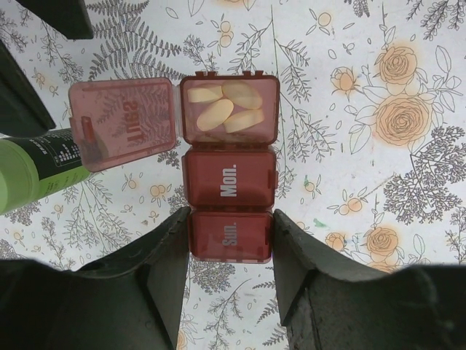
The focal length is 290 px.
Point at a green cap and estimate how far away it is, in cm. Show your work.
Location: (18, 171)
Opposite edges: (19, 146), (19, 206)
Span in pixels = 206 - 146 = 60 px
Actual span ~ 4.0 cm
Distance from the camera = focal length * actual span / span in pixels = 290 * 4.0 / 60 = 19.3 cm
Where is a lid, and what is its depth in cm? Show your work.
Location: (125, 120)
Opposite edges: (71, 128), (278, 111)
Span in pixels = sqrt((278 - 71)**2 + (128 - 111)**2) = 208 px
Actual span ~ 7.1 cm
Distance from the camera = focal length * actual span / span in pixels = 290 * 7.1 / 208 = 9.9 cm
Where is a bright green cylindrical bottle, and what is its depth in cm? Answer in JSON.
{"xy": [41, 165], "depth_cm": 20.0}
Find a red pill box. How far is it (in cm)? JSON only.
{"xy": [226, 237], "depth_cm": 13.0}
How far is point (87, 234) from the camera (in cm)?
30.7
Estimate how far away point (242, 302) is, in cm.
29.6
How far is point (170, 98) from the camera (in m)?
0.106
